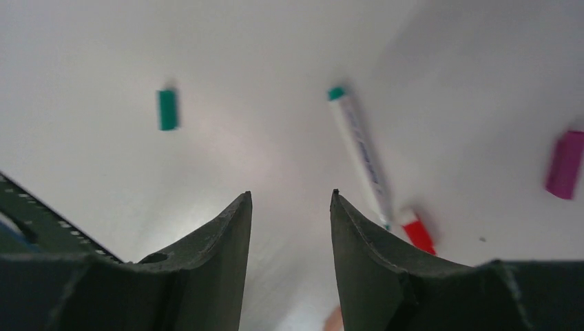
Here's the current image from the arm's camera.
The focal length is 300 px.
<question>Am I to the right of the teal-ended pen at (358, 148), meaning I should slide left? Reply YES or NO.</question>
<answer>NO</answer>
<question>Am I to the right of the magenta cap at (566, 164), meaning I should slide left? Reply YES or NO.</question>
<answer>NO</answer>
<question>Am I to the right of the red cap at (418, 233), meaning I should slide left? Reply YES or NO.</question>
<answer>NO</answer>
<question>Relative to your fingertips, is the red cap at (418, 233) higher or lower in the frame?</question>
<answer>lower</answer>
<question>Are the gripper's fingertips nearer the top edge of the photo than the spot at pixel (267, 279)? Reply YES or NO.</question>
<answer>YES</answer>
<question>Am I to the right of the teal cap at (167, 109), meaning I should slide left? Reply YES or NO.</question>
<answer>YES</answer>
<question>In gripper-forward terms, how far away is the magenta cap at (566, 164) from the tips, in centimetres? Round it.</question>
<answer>3</answer>
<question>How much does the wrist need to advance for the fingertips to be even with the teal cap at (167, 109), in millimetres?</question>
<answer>98</answer>
